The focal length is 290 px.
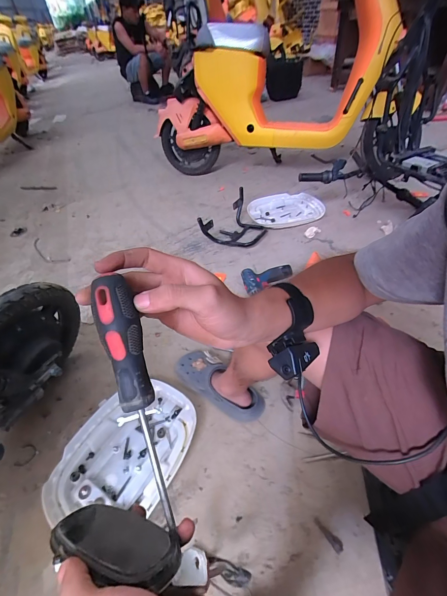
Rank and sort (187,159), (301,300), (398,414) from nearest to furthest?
(301,300) → (398,414) → (187,159)

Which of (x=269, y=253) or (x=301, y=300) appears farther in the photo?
(x=269, y=253)

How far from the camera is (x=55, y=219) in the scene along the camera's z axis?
5.145 ft

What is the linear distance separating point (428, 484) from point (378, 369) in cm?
14.4

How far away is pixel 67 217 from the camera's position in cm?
156.9

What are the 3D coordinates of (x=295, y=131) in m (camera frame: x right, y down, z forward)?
(0.402, -0.933, 1.607)

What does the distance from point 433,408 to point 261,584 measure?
1.506 feet

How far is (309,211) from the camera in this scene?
1.40 meters

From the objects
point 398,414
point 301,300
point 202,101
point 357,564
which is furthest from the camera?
point 202,101

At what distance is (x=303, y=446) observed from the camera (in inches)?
26.66

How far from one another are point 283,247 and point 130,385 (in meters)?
1.13

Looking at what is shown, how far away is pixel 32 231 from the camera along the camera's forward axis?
4.839ft

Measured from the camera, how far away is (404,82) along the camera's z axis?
1.00 metres

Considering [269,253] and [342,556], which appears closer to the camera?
[342,556]

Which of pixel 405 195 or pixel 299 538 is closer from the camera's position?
pixel 299 538

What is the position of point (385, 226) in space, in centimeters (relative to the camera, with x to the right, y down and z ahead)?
(70.9, -31.3, 125.1)

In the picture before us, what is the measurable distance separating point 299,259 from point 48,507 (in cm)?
108.4

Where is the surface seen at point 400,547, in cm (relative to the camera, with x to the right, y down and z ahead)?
(28.4, 40.0, 45.9)

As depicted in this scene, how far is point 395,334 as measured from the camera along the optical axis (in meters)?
0.40

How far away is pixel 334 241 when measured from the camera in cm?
125.4

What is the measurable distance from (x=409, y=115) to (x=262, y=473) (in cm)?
131.0

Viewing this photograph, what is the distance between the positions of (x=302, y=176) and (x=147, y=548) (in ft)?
4.25

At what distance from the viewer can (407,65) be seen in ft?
3.22
